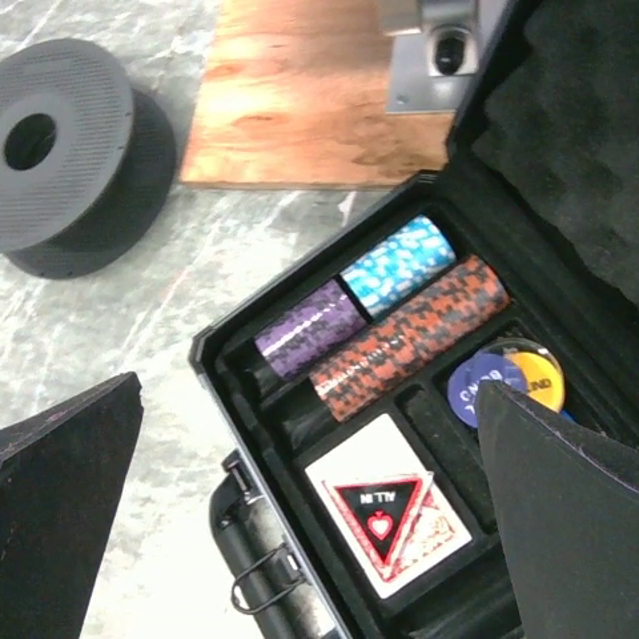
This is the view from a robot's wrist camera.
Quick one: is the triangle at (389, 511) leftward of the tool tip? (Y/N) N
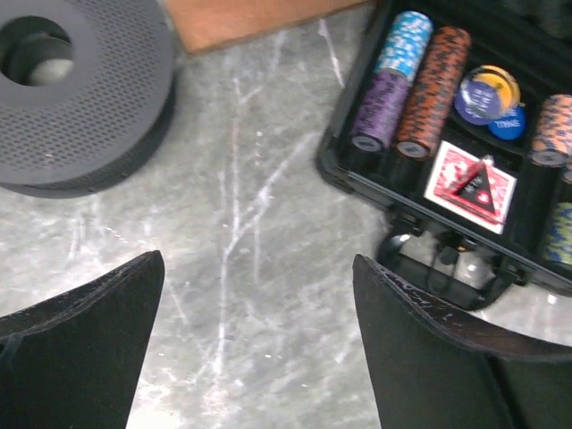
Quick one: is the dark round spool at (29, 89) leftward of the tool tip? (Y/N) Y
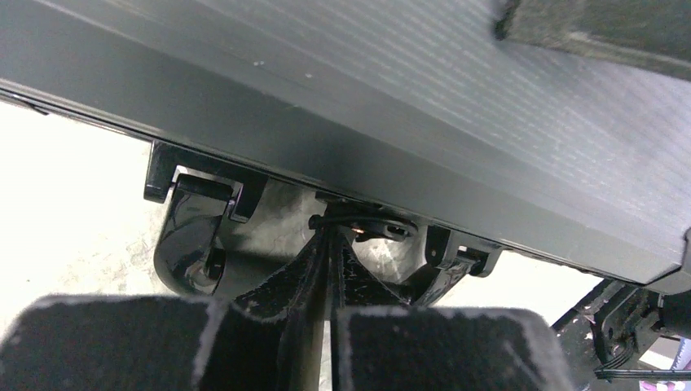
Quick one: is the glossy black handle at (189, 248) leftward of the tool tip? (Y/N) Y
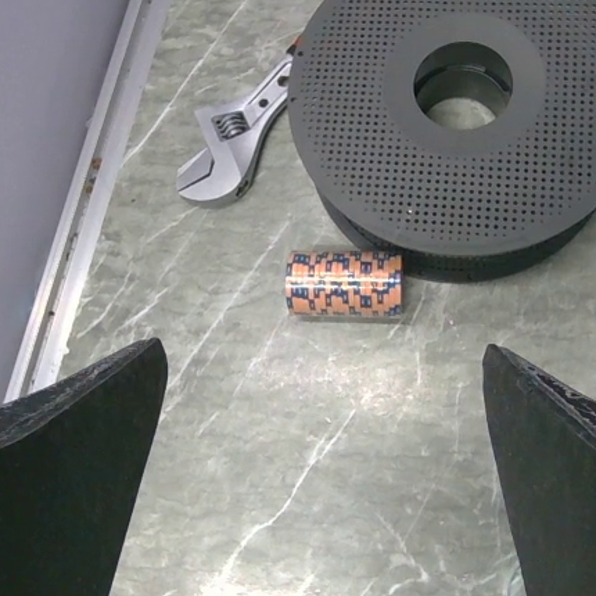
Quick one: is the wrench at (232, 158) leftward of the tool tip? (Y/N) Y
